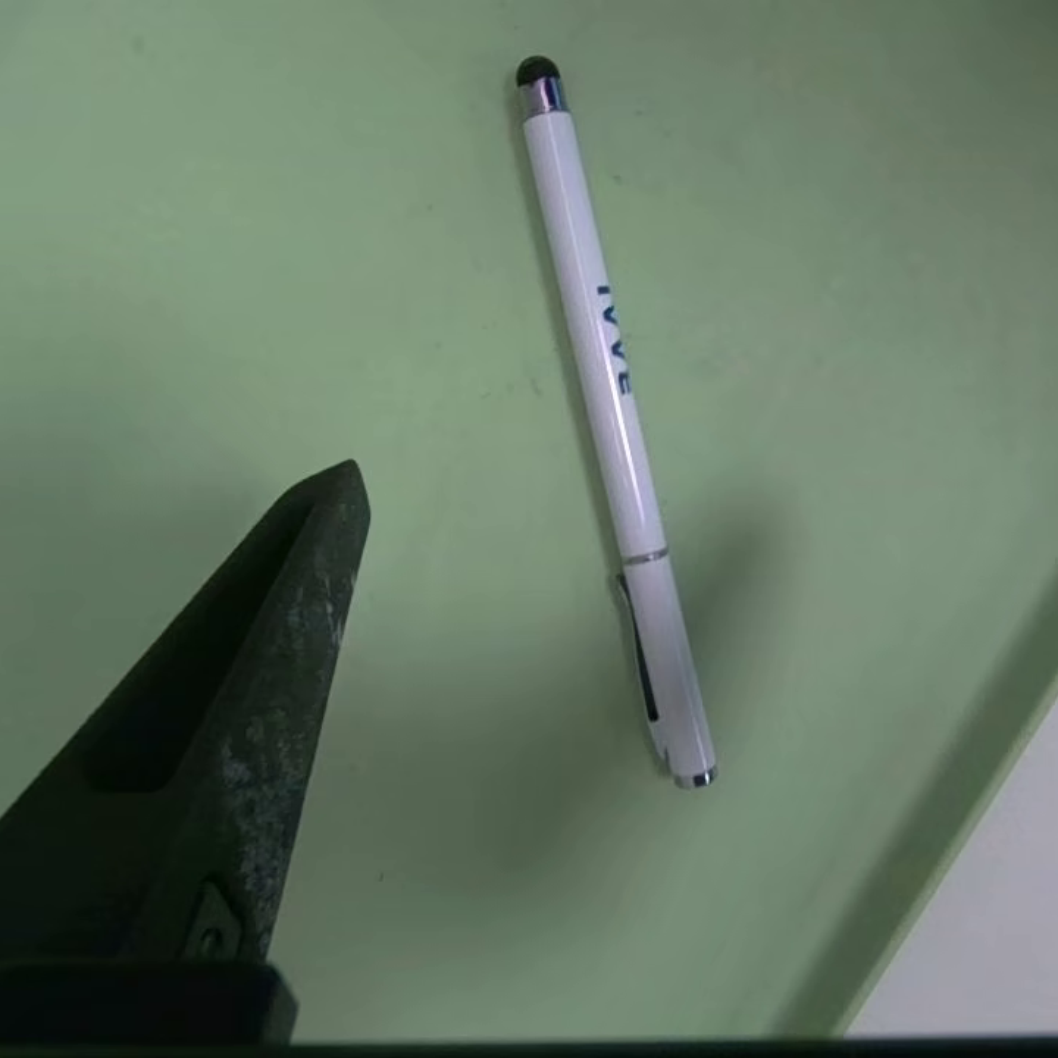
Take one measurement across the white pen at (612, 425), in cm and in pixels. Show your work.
Physical size ~ 14.1 cm
Edges: (531, 57), (692, 787)
Apparent size = sqrt((692 - 531)**2 + (787 - 57)**2) = 748 px
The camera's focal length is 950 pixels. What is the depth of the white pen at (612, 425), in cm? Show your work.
Distance = focal length * physical size / apparent size = 950 * 14.1 / 748 = 17.9 cm
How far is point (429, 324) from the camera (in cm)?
18.1
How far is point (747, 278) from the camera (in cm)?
18.5
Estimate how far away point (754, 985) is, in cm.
20.1
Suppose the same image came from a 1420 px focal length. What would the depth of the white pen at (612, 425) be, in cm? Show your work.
Distance = focal length * physical size / apparent size = 1420 * 14.1 / 748 = 26.8 cm
